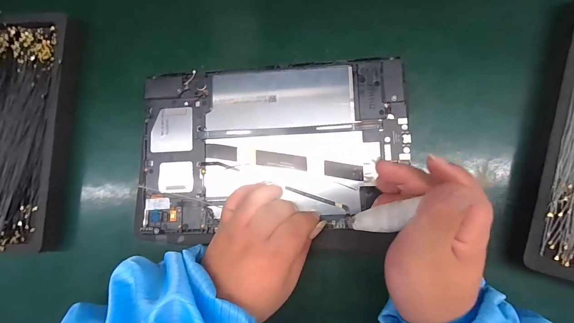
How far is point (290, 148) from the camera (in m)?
0.260
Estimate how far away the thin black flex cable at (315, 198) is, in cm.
25.6
